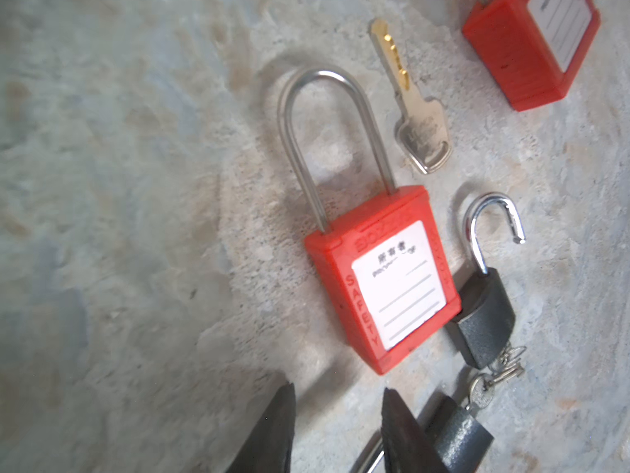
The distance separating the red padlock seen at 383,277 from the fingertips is 4 centimetres.
